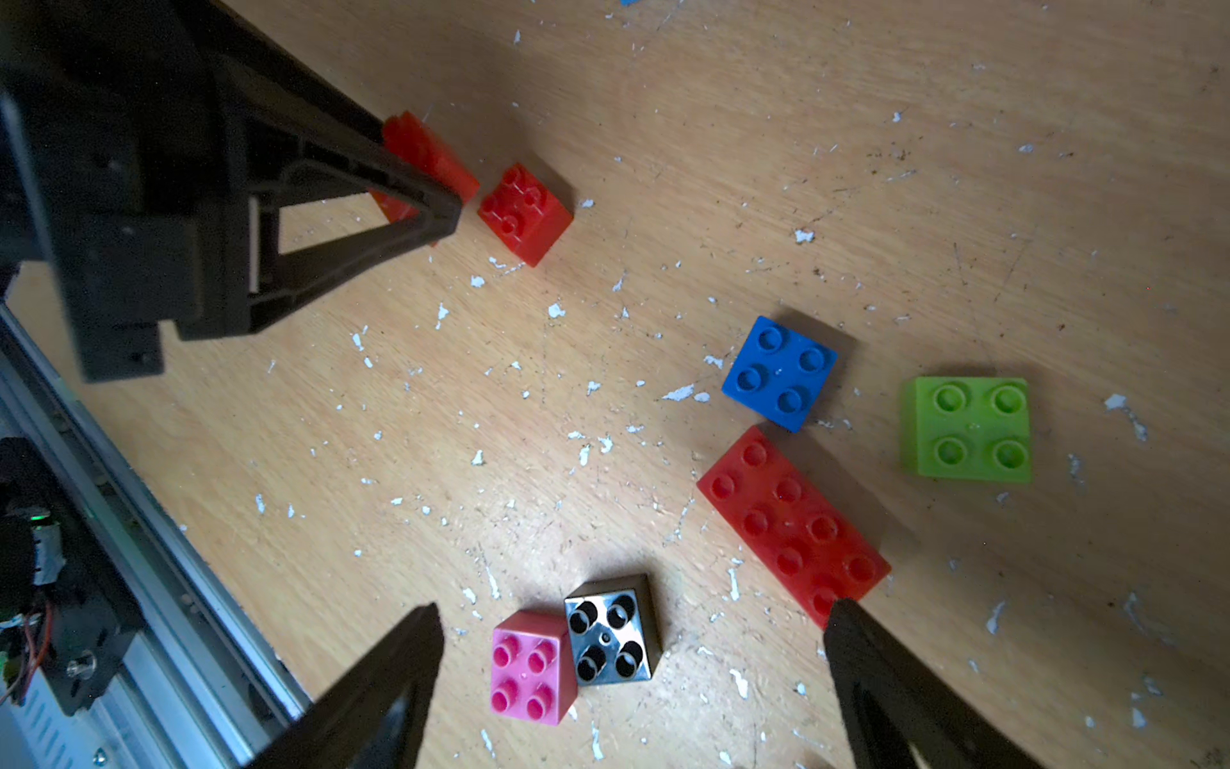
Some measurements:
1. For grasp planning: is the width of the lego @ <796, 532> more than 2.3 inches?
No.
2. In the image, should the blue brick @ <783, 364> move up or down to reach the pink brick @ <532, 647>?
Down.
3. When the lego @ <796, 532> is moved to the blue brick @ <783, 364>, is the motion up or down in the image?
Up.
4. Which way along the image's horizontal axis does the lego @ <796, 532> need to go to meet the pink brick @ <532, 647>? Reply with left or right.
Left.
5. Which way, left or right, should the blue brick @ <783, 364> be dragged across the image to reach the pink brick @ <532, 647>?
Left.
